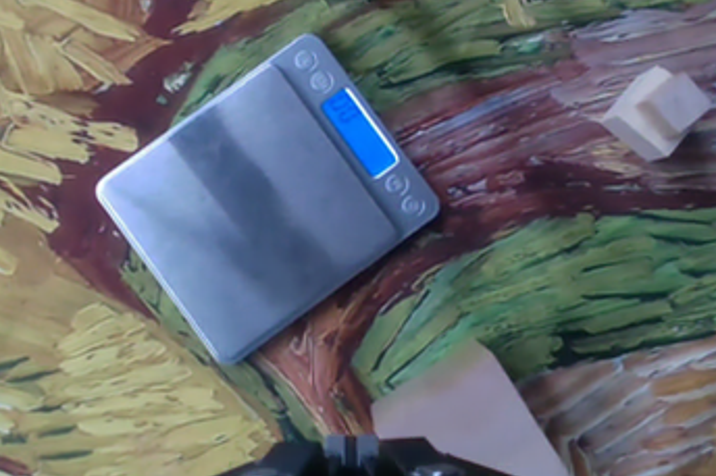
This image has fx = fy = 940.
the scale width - 12.5cm
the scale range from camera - 43.0cm
